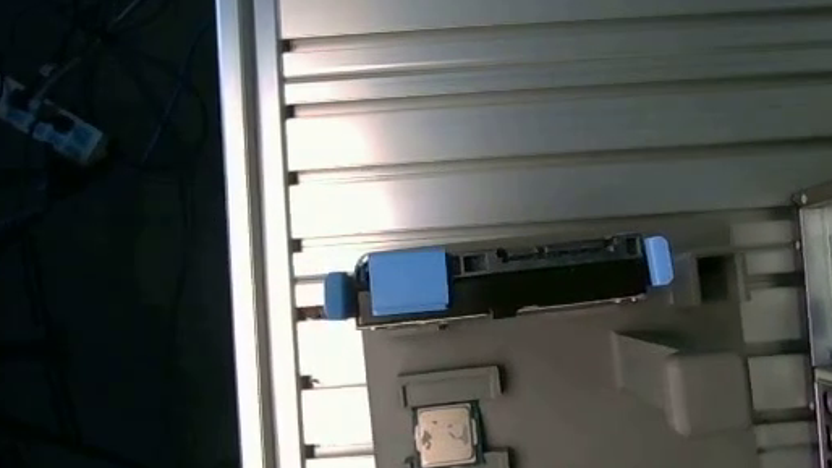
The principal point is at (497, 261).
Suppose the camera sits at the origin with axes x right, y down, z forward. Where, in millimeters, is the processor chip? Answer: (-28, 97, 354)
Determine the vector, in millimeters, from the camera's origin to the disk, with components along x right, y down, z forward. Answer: (6, 6, 220)
